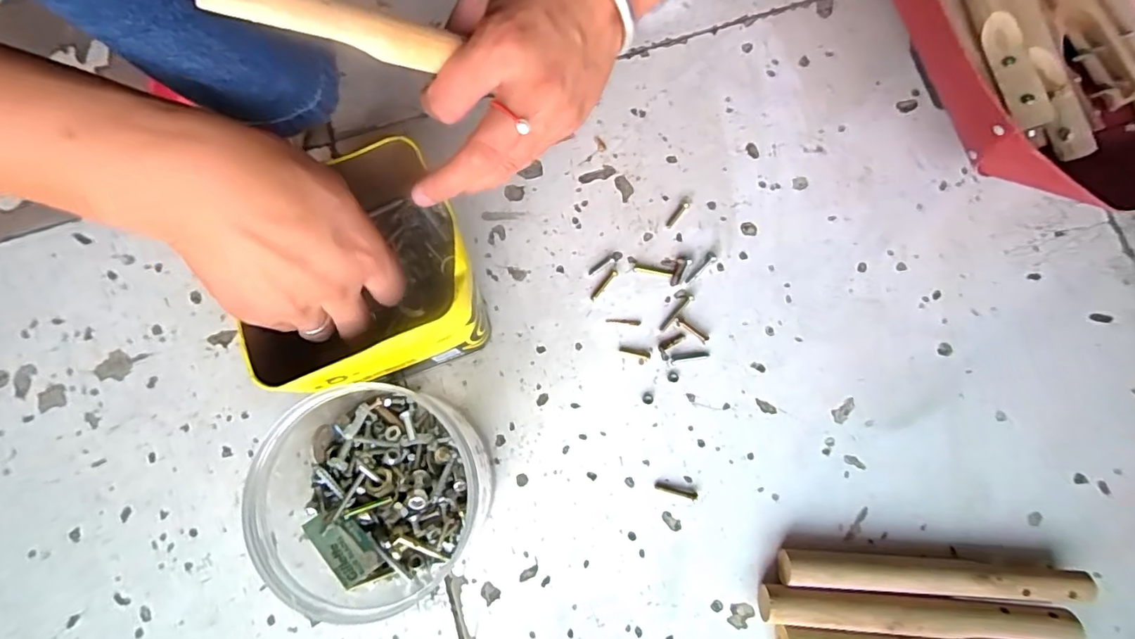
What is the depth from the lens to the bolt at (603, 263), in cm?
37.9
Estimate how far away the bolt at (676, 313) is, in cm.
37.1
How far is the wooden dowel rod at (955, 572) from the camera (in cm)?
33.0
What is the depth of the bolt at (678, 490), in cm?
35.0
